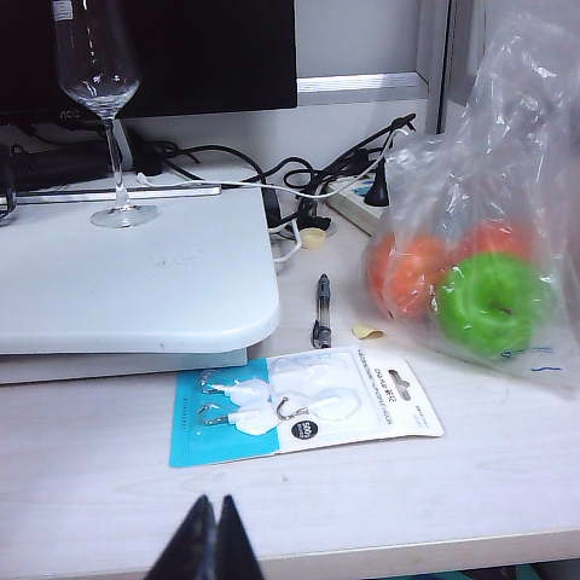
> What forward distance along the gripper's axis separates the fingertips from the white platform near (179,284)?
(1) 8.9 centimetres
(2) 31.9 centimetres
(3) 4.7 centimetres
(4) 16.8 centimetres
2
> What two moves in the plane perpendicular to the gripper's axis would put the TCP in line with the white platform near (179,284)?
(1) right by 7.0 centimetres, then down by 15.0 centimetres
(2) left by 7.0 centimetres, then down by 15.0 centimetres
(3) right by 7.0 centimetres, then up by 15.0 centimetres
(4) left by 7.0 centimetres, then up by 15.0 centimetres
2
